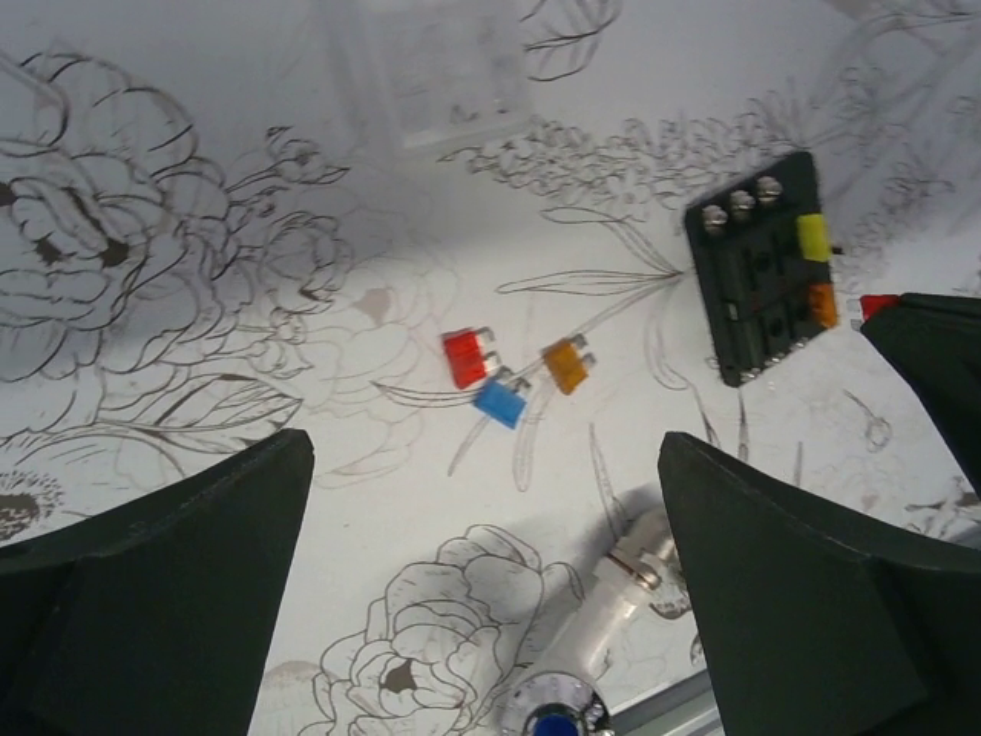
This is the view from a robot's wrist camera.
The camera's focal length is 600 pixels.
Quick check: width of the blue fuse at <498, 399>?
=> ~1.9 cm
